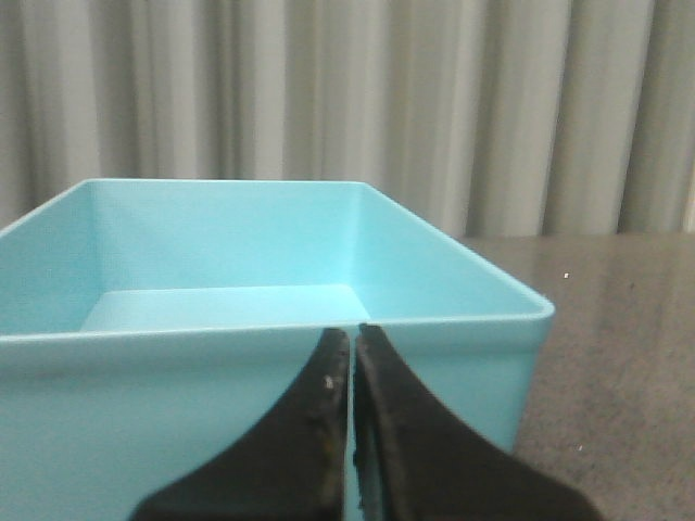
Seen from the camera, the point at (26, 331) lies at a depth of 29.0 centimetres.
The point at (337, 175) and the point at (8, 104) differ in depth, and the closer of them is the point at (8, 104).
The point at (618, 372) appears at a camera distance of 39.1 centimetres.
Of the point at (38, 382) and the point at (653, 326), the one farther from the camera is the point at (653, 326).
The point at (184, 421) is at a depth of 18.0 centimetres.
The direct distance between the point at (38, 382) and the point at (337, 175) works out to 54.3 centimetres.
